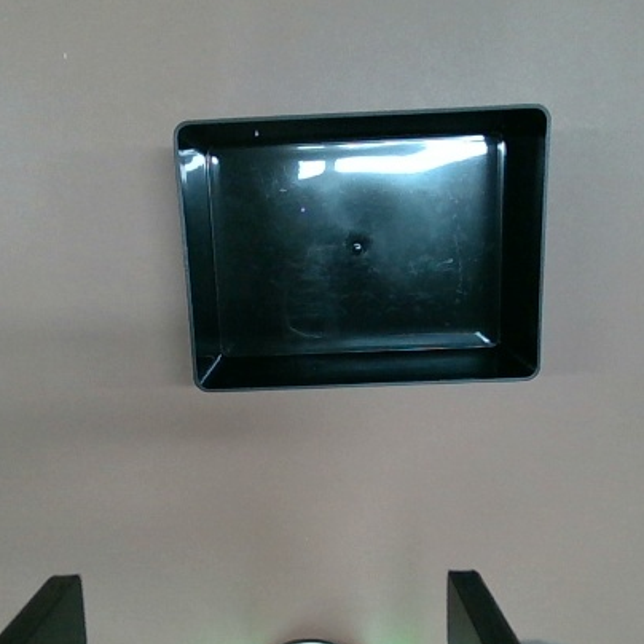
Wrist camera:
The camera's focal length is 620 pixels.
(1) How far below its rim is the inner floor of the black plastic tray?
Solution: ~2.8 in
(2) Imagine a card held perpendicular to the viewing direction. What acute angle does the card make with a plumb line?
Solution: ~80°
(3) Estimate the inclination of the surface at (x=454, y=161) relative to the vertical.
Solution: ~90°
